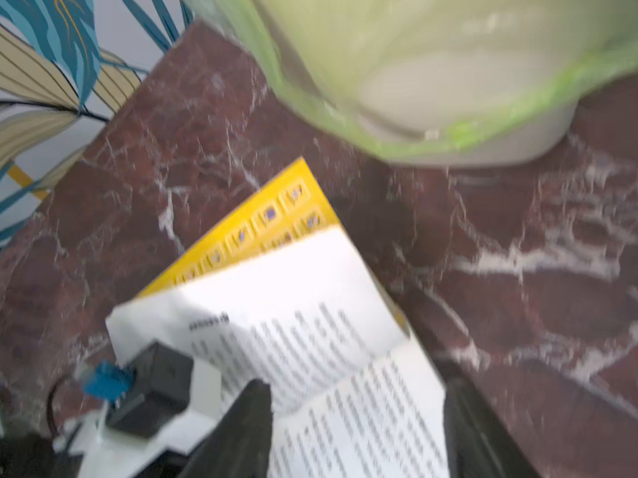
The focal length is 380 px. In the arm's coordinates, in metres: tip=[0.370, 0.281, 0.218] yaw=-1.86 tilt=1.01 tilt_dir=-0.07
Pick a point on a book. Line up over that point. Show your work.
Book: at (288, 316)
Going straight down, the gripper lands at: (450, 407)
Error right in the picture ≈ -0.077 m
Error up in the picture ≈ 0.043 m
Picture right, in the arm's axes = (cos(yaw), sin(yaw)) = (cos(-1.86), sin(-1.86)) = (-0.285, -0.958)
Picture up, in the arm's axes = (-sin(yaw), cos(yaw)) = (0.958, -0.285)
Move = error right × picture right + error up × picture up = -0.077 × (-0.285, -0.958) + 0.043 × (0.958, -0.285) = (0.063, 0.062) m
Target = tip + move = (0.370, 0.281) + (0.063, 0.062) = (0.433, 0.343) m
Length of the move = √(0.063² + 0.062²) = 0.088 m
Lined up to begin with (within 0.02 m)? 0.088 ≥ 0.02, so no
